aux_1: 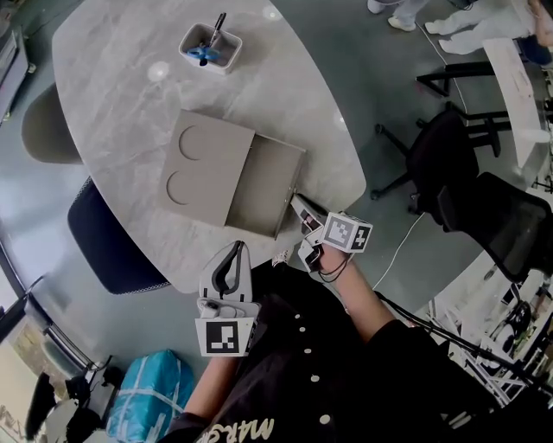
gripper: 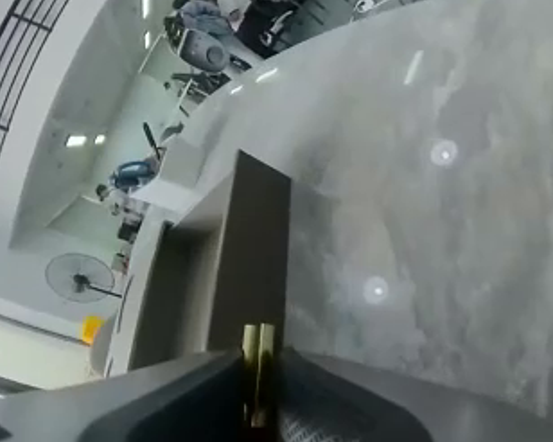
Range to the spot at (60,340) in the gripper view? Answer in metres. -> 2.65
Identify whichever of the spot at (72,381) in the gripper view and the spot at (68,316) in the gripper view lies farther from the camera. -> spot at (68,316) in the gripper view
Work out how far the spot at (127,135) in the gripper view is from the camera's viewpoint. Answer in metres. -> 6.10
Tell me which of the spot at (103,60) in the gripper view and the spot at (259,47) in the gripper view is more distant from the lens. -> spot at (103,60) in the gripper view
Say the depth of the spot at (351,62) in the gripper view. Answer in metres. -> 0.17
